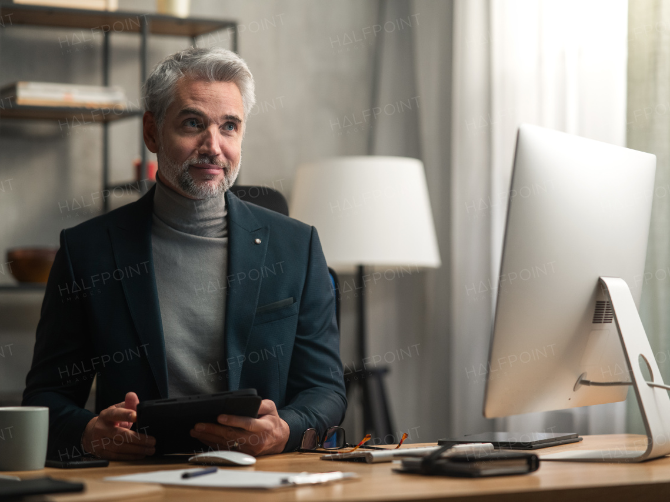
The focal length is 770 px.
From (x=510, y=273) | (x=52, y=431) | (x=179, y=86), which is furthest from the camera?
(x=179, y=86)

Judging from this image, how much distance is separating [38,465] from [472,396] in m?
2.17

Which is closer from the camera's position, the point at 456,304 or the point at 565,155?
the point at 565,155

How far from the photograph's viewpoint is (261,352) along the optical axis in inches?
62.7

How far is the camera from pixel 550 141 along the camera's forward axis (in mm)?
1213

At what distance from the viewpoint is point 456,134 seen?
3143 millimetres

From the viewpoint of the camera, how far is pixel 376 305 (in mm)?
3569

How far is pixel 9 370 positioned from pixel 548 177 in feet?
8.04

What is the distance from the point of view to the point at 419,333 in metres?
3.43

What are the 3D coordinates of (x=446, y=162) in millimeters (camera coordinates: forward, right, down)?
(3317, 483, -383)

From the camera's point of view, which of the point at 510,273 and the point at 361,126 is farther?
the point at 361,126

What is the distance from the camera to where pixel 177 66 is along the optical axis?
166cm

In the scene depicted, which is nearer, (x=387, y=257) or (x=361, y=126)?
(x=387, y=257)

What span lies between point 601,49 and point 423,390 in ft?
5.38

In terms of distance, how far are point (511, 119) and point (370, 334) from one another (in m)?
1.23

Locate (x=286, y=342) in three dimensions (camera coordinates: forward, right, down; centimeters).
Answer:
(163, -10, 20)

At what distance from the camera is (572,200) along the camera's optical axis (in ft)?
4.03

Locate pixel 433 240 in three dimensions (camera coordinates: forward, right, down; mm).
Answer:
(3009, 387, -43)

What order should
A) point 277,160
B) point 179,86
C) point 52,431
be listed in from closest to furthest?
point 52,431 < point 179,86 < point 277,160

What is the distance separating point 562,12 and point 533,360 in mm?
1863

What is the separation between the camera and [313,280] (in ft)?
5.63

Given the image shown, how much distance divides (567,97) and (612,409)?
1.06 meters

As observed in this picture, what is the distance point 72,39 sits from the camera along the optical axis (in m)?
3.13
